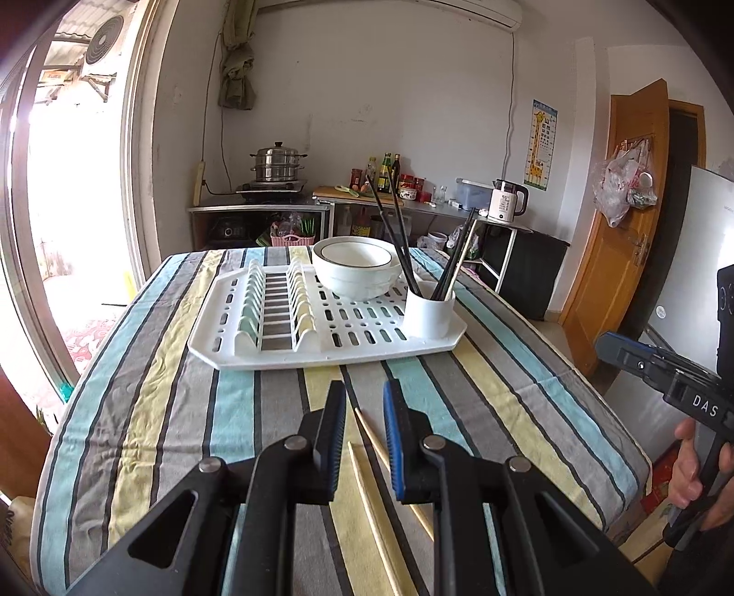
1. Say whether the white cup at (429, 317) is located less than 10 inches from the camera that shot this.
no
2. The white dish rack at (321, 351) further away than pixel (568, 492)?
yes
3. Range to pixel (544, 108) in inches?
51 inches
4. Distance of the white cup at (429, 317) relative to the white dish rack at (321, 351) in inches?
6 inches
